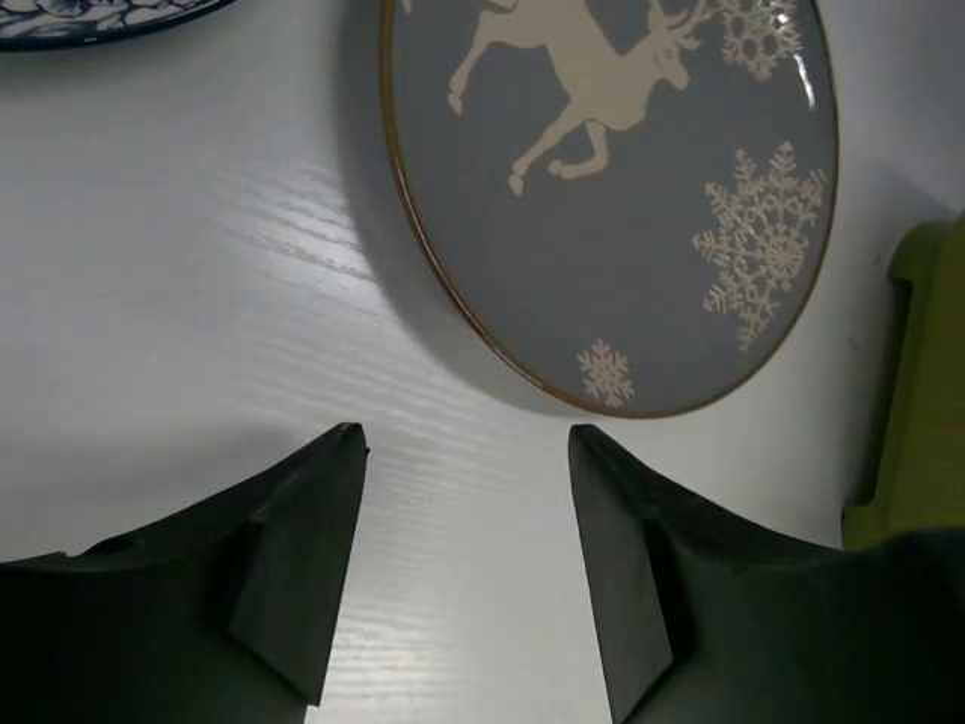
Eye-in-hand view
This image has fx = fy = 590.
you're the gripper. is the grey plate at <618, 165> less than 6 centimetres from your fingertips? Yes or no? no
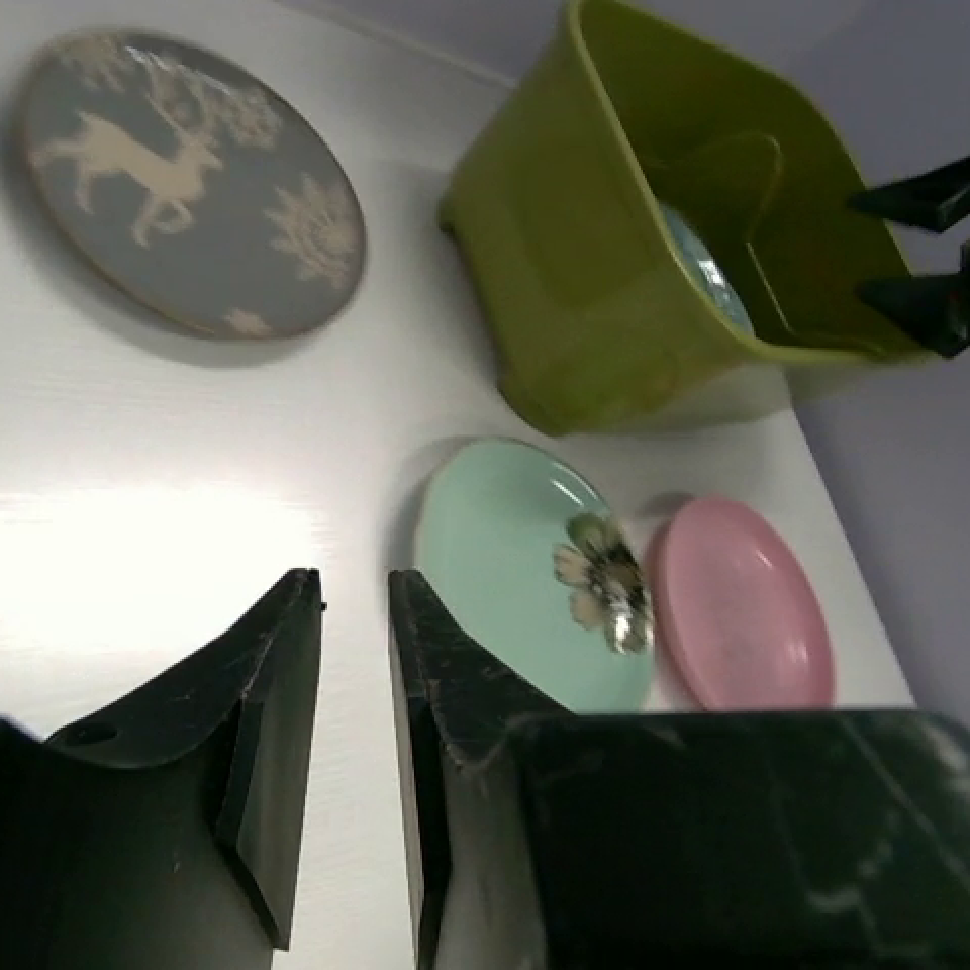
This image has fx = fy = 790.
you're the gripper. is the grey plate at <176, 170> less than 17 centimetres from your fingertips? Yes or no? no
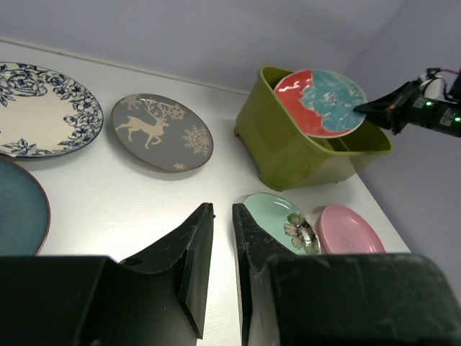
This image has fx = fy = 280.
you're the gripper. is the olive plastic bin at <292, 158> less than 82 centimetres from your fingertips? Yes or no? yes
